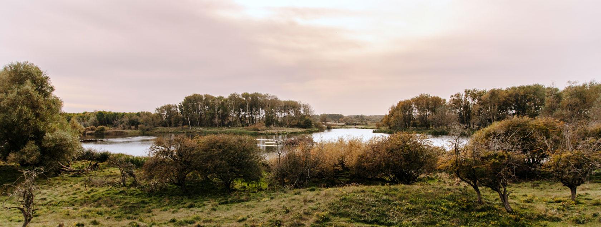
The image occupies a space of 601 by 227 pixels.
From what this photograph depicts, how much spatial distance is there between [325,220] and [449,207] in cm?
697

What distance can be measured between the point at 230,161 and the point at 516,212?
1781 centimetres

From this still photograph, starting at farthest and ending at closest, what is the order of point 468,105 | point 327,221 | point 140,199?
1. point 468,105
2. point 140,199
3. point 327,221

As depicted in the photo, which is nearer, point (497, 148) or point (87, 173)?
point (497, 148)

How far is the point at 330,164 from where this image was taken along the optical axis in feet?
76.2

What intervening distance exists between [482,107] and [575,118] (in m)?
34.9

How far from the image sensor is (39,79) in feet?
77.0

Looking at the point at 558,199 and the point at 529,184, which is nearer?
the point at 558,199

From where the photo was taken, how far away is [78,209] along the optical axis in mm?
14438

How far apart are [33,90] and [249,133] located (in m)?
58.7

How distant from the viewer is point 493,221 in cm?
1110

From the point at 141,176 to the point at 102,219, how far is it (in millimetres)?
8895

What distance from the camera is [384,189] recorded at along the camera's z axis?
15969mm

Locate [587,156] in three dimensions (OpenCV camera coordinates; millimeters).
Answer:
(15580, 2333, 12828)

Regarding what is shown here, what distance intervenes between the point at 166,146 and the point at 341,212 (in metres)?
14.3

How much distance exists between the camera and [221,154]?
18578 mm

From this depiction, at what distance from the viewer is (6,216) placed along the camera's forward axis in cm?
1252

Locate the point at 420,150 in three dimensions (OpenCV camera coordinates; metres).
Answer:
(9.92, 3.08, 19.56)

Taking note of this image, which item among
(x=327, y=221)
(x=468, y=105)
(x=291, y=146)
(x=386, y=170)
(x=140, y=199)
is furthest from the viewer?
(x=468, y=105)

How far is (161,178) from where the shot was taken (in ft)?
60.0

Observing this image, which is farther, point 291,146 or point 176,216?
point 291,146

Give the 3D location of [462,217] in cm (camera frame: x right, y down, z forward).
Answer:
(817, 522, 1191)

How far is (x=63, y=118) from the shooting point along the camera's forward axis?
26.2m
